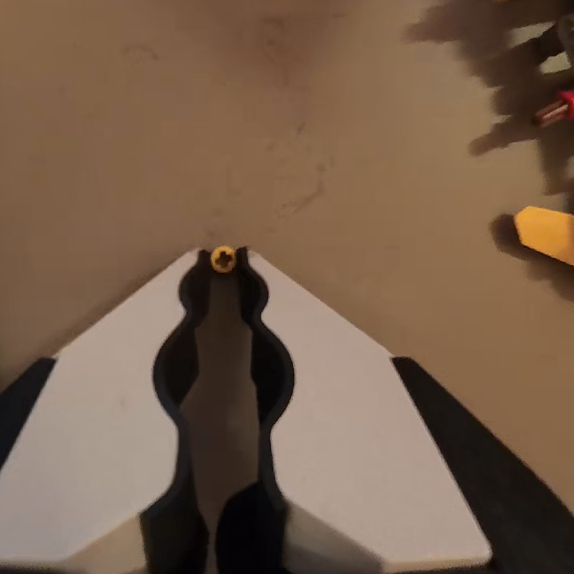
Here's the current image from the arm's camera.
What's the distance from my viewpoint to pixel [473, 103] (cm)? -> 15.8
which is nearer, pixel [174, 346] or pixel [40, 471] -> pixel [40, 471]
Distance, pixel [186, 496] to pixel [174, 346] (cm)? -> 3.2
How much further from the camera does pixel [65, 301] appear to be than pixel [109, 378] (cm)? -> 6.1
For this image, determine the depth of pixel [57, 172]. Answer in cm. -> 14.5
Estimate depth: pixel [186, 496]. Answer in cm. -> 7.3
